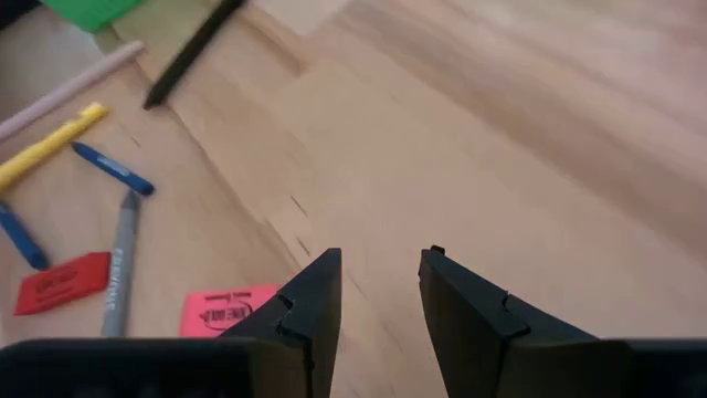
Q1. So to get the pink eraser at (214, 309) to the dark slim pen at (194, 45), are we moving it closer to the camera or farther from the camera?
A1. farther

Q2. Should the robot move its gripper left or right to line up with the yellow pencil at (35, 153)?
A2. left

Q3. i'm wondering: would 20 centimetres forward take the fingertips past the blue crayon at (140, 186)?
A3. yes

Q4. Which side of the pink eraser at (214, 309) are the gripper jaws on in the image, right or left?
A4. right

